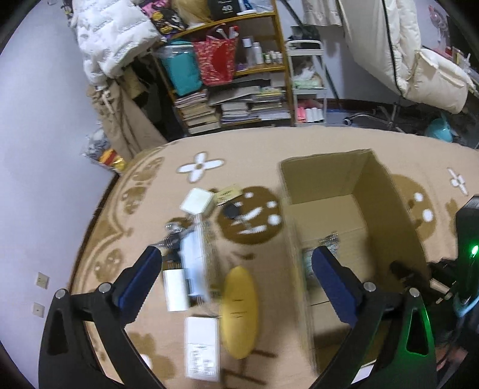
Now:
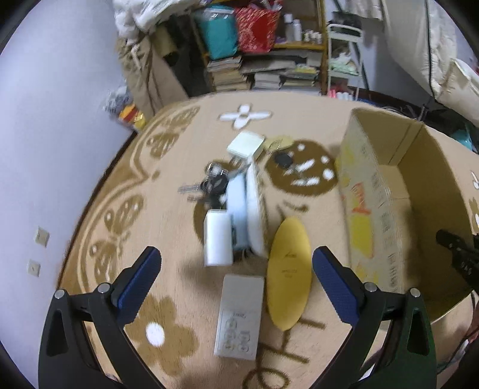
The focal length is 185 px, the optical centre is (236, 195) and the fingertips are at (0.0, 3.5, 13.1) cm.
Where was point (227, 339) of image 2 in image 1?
[194, 366]
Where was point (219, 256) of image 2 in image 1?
[177, 304]
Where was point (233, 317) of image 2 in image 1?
[195, 349]
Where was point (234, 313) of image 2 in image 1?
[196, 346]
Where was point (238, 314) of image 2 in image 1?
[199, 347]
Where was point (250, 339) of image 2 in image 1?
[211, 366]
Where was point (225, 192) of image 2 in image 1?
[181, 249]
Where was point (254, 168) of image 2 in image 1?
[202, 226]
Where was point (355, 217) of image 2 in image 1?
[292, 264]
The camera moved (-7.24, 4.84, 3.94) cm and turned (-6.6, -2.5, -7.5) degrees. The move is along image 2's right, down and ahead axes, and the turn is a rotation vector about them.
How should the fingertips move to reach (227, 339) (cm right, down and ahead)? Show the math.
In image 1: (194, 366)
Lens distortion: too large to triangulate
Depth ≈ 16.6 cm
Right of the camera ≈ -1.0 cm
Down from the camera ≈ 16.7 cm
Offset = (right, down, depth) − fingertips = (-1.0, 16.7, 16.6) − (0.0, 3.5, 13.1) = (-1.0, 13.2, 3.5) cm
If I closed now, would that point be between the fingertips? no
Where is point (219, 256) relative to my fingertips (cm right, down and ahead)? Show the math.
In image 1: (177, 304)
Lens distortion: too large to triangulate
Depth ≈ 19.8 cm
Right of the camera ≈ -1.9 cm
Down from the camera ≈ 6.8 cm
Offset = (right, down, depth) − fingertips = (-1.9, 6.8, 19.8) − (0.0, 3.5, 13.1) = (-1.9, 3.3, 6.7) cm
If I closed now, would that point be between the fingertips? no
